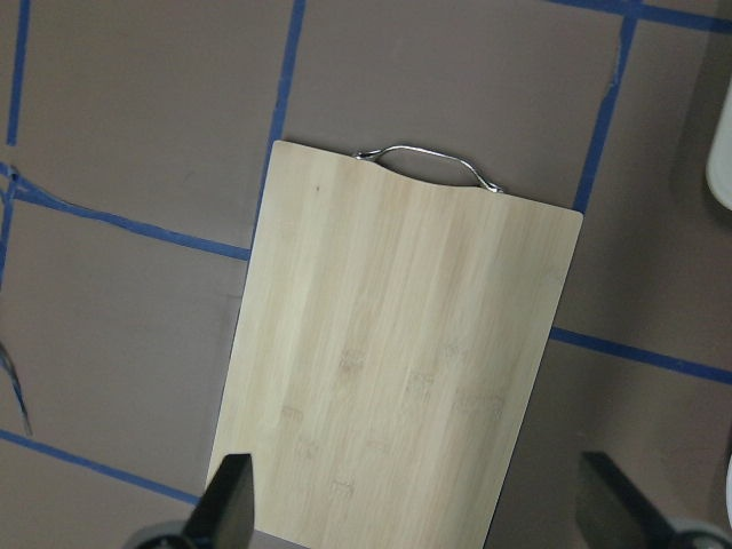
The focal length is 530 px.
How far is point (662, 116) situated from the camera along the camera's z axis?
37.5 centimetres

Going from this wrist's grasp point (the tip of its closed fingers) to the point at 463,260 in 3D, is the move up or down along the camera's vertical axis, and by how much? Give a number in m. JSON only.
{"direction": "up", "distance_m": 0.070}

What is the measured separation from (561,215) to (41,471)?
0.53 meters

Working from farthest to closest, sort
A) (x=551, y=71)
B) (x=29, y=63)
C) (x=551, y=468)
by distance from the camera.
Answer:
(x=29, y=63) → (x=551, y=468) → (x=551, y=71)

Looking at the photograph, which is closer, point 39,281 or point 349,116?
point 349,116

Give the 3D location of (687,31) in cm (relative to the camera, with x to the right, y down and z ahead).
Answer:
(22.1, -17.0, 36.6)

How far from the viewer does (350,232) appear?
418mm

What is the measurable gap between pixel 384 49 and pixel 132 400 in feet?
1.22

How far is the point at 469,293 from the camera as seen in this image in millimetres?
408

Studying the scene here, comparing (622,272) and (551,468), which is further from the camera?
(551,468)

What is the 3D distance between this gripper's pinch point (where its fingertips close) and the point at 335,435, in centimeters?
29.3

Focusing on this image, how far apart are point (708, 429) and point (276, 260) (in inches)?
14.08

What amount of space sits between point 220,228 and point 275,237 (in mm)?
51

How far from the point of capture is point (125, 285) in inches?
18.37

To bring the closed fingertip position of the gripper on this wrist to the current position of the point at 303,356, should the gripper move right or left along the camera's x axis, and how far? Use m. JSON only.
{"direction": "left", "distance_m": 0.066}

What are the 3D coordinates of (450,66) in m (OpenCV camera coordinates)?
(0.060, -0.156, 0.395)

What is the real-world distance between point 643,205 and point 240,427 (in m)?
0.37

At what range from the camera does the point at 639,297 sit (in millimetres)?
395

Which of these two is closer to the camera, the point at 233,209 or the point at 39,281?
the point at 233,209

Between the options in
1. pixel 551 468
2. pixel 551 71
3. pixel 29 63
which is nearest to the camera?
pixel 551 71

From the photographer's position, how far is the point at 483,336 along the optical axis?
41.0cm

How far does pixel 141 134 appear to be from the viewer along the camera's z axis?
444mm

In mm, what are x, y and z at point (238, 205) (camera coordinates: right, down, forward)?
(-108, -59, 438)

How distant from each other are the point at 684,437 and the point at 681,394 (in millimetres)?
35

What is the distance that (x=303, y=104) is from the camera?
0.42 m

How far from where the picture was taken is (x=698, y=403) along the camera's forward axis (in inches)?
15.67

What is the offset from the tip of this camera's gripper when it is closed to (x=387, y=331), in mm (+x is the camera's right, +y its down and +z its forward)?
(2, -14, 262)
